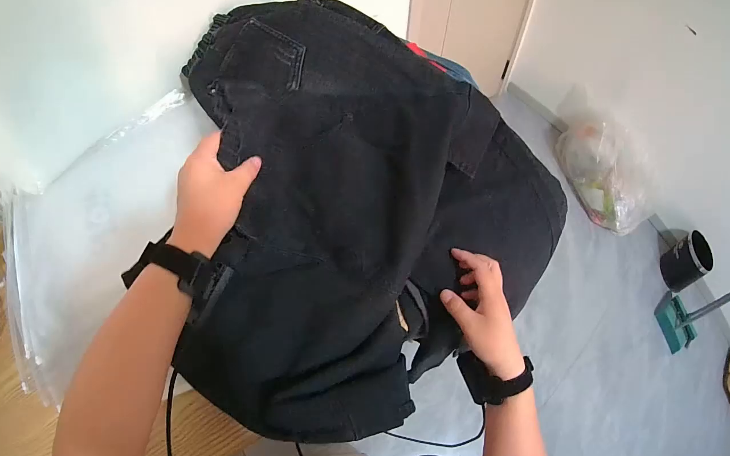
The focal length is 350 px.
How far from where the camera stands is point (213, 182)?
288 millimetres

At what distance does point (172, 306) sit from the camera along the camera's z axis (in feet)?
0.783

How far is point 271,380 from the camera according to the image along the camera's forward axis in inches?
13.12

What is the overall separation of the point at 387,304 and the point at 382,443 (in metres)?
0.846

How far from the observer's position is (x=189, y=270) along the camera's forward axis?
0.255 m

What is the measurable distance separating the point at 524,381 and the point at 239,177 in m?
0.369

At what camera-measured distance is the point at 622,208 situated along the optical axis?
132.8cm

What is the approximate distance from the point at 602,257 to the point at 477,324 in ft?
4.706

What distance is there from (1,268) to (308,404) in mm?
641

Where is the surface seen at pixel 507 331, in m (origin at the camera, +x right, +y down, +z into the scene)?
(0.158, 0.108, 0.349)

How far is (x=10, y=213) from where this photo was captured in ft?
1.268

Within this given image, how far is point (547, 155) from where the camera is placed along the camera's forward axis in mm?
1588

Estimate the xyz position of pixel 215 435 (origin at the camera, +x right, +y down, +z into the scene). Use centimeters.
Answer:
(-16.7, 24.0, 32.5)

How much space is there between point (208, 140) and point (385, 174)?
0.675 feet

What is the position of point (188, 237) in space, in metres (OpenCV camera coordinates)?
(-0.143, 0.007, 0.262)

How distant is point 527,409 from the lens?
0.326m

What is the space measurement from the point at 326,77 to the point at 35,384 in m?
0.637

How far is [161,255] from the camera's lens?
0.254 meters
